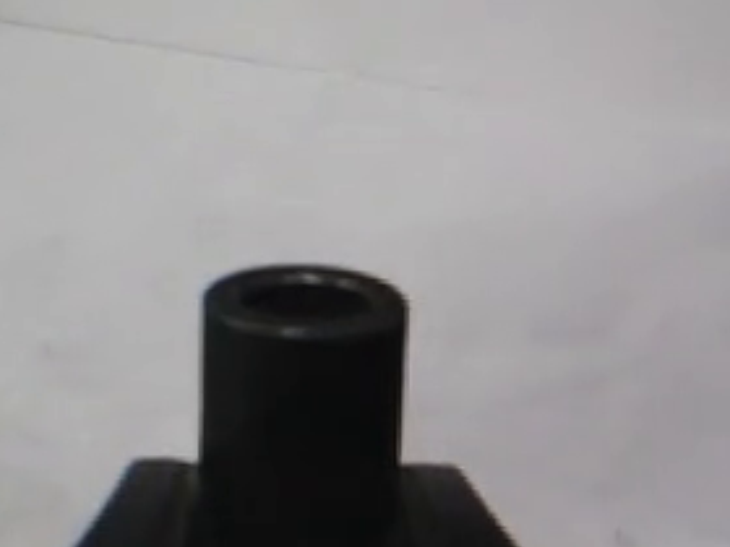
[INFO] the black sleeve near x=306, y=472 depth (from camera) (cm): 11
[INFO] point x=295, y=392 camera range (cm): 10
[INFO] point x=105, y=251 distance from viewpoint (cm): 57
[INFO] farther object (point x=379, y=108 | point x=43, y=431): point x=379, y=108
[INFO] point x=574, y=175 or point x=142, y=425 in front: point x=142, y=425
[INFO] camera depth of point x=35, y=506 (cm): 41
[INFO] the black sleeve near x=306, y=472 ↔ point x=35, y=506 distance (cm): 33
